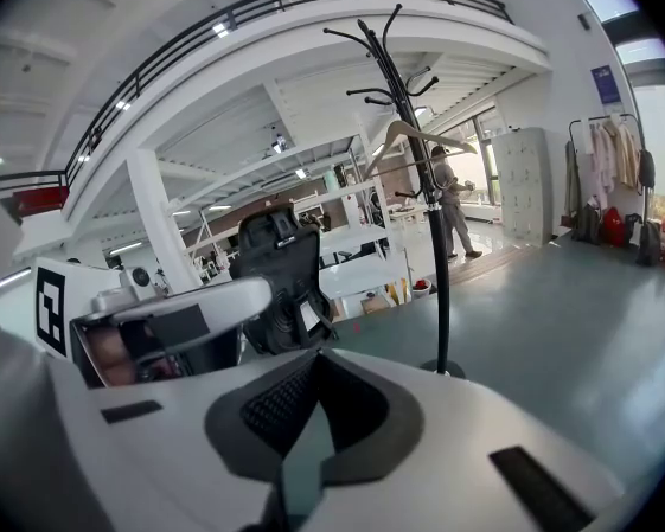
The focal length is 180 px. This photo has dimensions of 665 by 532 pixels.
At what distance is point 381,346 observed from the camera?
131.7 centimetres

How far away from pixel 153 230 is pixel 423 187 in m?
2.277

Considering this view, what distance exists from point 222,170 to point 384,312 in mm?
4358

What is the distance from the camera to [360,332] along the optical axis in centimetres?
153.0

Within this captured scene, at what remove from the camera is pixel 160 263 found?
142.3 cm

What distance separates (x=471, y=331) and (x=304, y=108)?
342.3 centimetres

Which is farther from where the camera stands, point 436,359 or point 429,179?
point 436,359

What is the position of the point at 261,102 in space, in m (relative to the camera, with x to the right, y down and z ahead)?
(-0.877, -2.131, 1.707)

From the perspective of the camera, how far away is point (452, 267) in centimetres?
239.2

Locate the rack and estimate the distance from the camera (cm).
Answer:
(436, 212), 58.8 cm

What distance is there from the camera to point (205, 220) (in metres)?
1.953

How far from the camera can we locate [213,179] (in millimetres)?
3278

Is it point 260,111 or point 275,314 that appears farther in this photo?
point 260,111

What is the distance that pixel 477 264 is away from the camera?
2135 mm

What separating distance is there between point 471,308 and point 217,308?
1.827m

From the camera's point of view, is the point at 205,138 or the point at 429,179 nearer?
the point at 429,179

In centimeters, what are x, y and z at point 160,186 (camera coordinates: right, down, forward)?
(-184.4, -86.7, 133.6)

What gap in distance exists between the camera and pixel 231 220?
18.322 feet

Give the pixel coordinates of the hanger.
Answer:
(417, 136)
